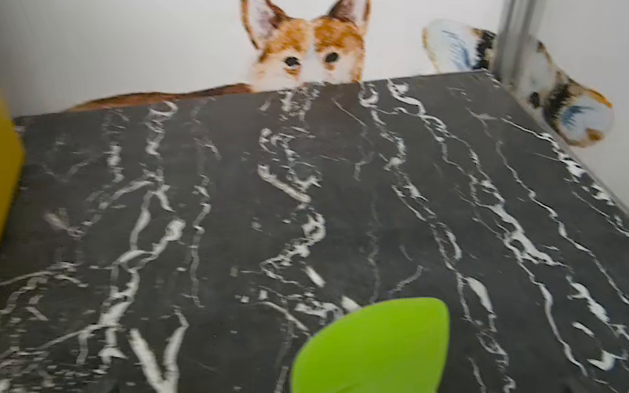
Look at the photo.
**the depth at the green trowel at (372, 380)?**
Estimated at 26.5 centimeters.

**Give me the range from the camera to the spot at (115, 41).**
Estimated at 48.1 centimeters.

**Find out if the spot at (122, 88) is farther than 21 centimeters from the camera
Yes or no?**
yes

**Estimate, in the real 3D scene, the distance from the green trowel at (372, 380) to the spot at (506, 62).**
Just about 44.0 centimeters.

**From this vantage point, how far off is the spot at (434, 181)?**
Estimated at 39.2 centimeters.

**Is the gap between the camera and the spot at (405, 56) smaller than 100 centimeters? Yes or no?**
yes

